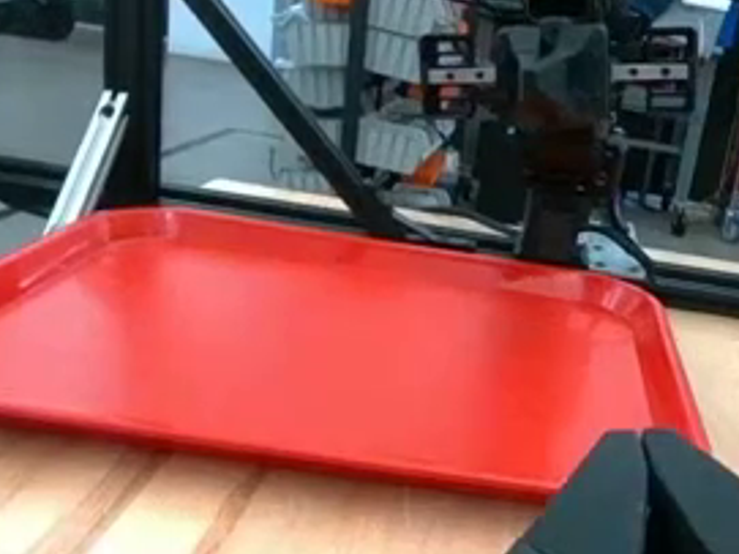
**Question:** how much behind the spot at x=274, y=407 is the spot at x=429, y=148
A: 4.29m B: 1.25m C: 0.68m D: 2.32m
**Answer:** D

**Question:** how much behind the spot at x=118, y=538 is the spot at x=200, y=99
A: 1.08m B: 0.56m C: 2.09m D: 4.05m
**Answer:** D

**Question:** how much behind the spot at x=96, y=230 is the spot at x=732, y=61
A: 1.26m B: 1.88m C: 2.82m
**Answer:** C

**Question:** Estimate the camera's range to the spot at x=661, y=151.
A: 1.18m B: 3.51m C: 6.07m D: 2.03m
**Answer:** B

